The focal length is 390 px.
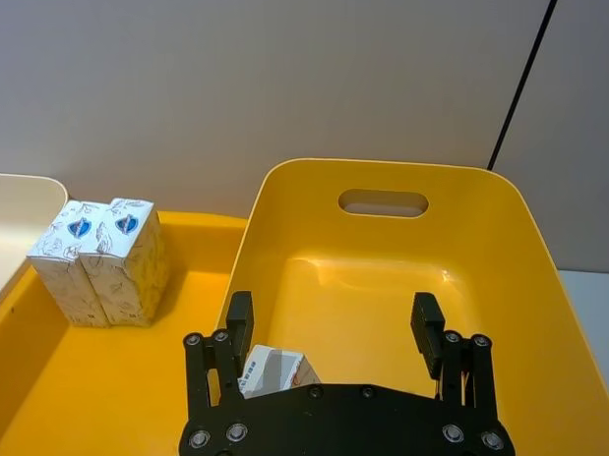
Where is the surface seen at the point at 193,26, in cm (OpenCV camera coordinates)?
(-7.6, -13.8, 26.2)

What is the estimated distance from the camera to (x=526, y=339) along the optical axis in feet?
0.86

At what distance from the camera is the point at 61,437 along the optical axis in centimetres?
28.5

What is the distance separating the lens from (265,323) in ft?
1.10

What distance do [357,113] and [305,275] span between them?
16.9 centimetres

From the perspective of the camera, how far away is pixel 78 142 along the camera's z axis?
346 mm

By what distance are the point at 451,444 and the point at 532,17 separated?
0.25 metres

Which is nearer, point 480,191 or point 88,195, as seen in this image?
point 480,191

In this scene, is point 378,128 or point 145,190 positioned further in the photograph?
point 145,190

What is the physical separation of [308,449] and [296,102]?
247 mm

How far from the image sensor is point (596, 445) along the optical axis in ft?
0.62

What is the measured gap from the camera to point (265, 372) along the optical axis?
21.6cm

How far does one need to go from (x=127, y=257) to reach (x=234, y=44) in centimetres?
16.9

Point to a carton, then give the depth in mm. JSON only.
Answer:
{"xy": [274, 369], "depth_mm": 217}

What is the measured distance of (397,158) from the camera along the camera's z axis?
32.1 cm

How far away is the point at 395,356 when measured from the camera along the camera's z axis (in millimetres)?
333

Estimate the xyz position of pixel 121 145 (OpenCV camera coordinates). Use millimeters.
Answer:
(-163, -73, 344)
